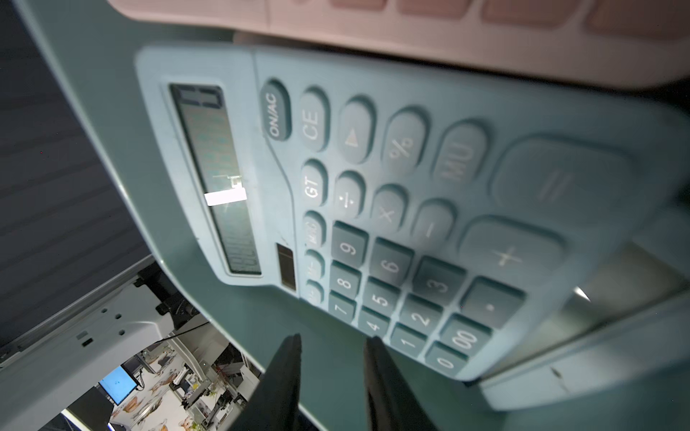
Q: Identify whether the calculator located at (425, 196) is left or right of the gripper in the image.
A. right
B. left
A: A
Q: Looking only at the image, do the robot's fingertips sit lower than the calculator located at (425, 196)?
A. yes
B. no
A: A
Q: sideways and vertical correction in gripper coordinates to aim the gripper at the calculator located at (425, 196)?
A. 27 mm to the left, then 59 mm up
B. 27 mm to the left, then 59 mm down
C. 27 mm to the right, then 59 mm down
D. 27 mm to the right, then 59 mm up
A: D
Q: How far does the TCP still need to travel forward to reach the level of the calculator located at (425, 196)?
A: 5 mm
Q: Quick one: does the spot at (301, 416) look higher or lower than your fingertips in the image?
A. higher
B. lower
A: B
